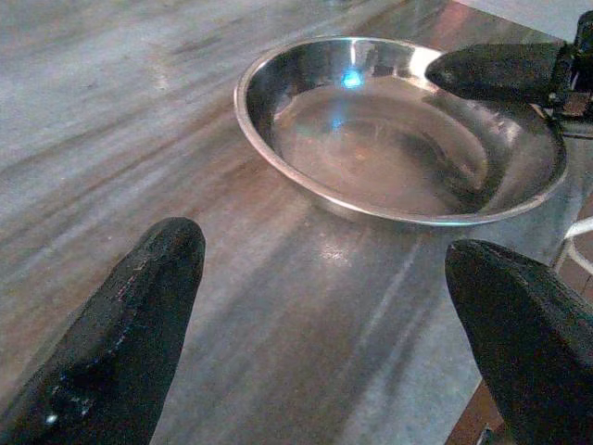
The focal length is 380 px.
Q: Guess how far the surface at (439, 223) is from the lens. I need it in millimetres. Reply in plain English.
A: In camera coordinates, the surface at (439, 223) has a depth of 137 mm.
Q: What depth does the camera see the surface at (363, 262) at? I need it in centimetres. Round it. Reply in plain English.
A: The estimated depth of the surface at (363, 262) from the camera is 15 cm.
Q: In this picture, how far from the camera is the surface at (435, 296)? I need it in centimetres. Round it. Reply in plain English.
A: The z-distance from the camera to the surface at (435, 296) is 14 cm.
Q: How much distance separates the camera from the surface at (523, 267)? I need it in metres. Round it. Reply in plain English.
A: The distance from the camera to the surface at (523, 267) is 0.08 m.
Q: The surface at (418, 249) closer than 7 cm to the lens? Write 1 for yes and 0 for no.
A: 0
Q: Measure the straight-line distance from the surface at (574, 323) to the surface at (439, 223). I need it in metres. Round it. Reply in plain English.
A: The direct distance between the surface at (574, 323) and the surface at (439, 223) works out to 0.08 m.
